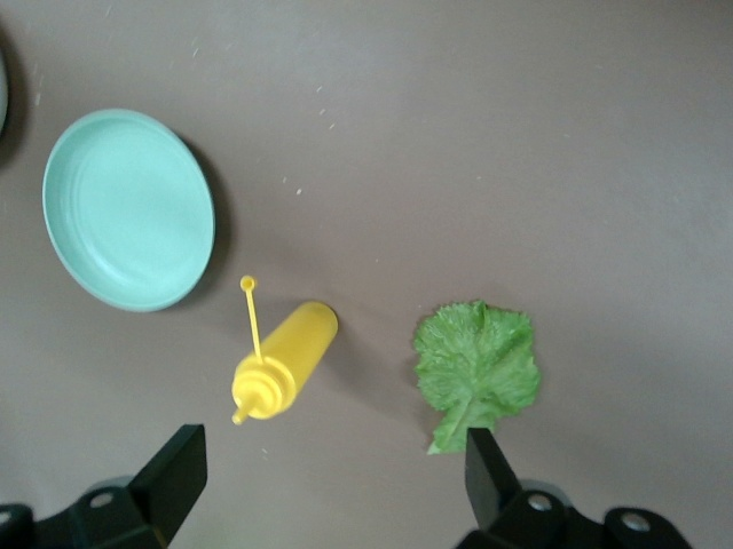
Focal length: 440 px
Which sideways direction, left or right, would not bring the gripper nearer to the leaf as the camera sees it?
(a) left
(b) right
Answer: a
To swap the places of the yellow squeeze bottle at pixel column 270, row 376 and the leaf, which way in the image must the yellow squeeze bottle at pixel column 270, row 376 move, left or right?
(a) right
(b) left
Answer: a
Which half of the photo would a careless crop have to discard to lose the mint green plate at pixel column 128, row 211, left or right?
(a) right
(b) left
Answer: b
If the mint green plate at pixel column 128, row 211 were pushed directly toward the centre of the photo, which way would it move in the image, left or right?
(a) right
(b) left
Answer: a
